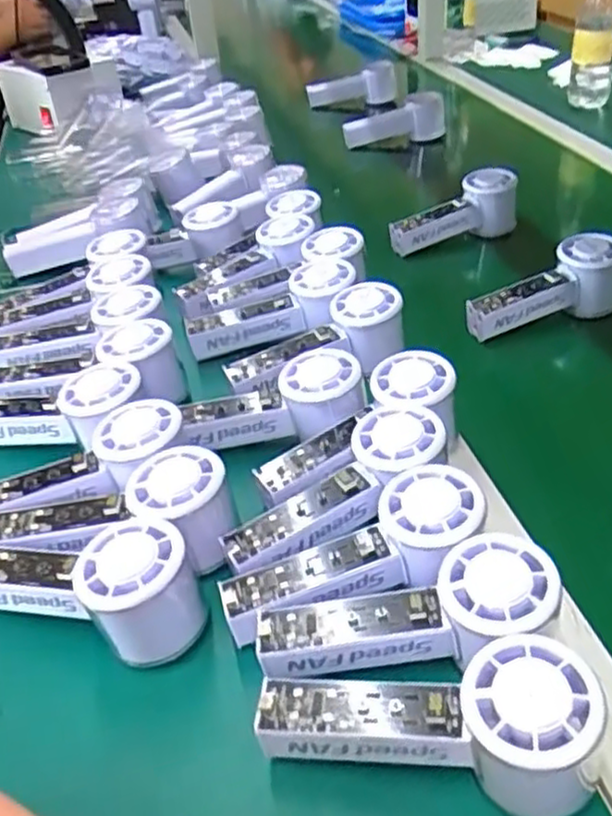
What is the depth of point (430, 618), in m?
0.35
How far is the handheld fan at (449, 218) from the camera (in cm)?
80.1
